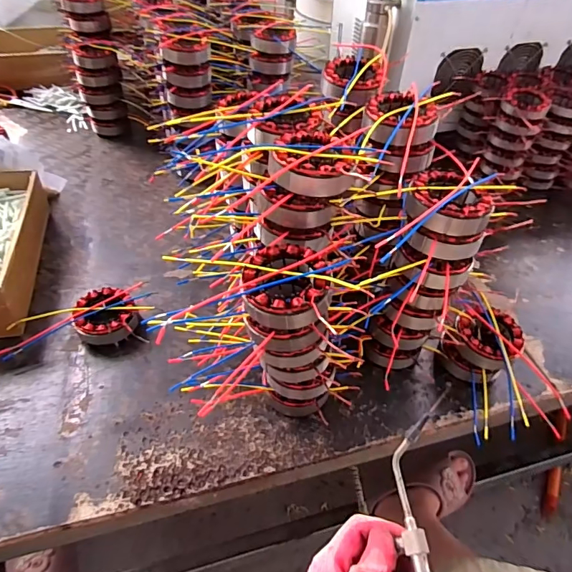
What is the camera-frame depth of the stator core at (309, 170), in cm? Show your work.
Edges: (267, 164), (354, 164)
Actual span across the view ≈ 8.9 cm
Span in the image = 354 - 267 = 87 px
Focal length ≈ 430 px
Depth = focal length * actual span / span in the image = 430 * 8.9 / 87 = 44.0 cm
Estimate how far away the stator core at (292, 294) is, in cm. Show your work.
Edges: (243, 297), (330, 297)
Actual span across the view ≈ 8.5 cm
Span in the image = 330 - 243 = 87 px
Depth = focal length * actual span / span in the image = 430 * 8.5 / 87 = 42.0 cm
